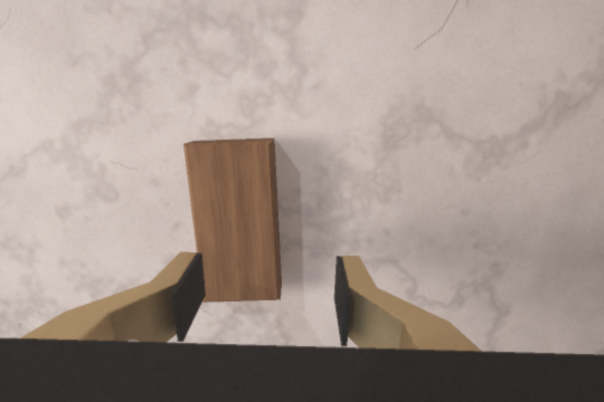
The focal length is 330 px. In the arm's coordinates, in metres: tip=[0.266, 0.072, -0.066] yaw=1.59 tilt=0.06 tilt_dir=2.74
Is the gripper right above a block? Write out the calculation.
Block: pixel (236, 217)
Spot straight below the gripper: (274, 244)
Error right in the picture ~ -0.015 m
Error up in the picture ~ 0.012 m
Picture right, in the arm's axes = (cos(yaw), sin(yaw)) = (cos(1.59), sin(1.59)) = (-0.019, 1.000)
Picture up, in the arm's axes = (-sin(yaw), cos(yaw)) = (-1.000, -0.019)
Move = error right * picture right + error up * picture up = -0.015 * (-0.019, 1.000) + 0.012 * (-1.000, -0.019) = (-0.012, -0.015) m
Goal = tip + move = (0.266, 0.072) + (-0.012, -0.015) = (0.254, 0.057) m
Length of the move = sqrt((-0.012)**2 + (-0.015)**2) = 0.019 m
Lined up (within 0.02 m)? 0.019 < 0.02, so yes
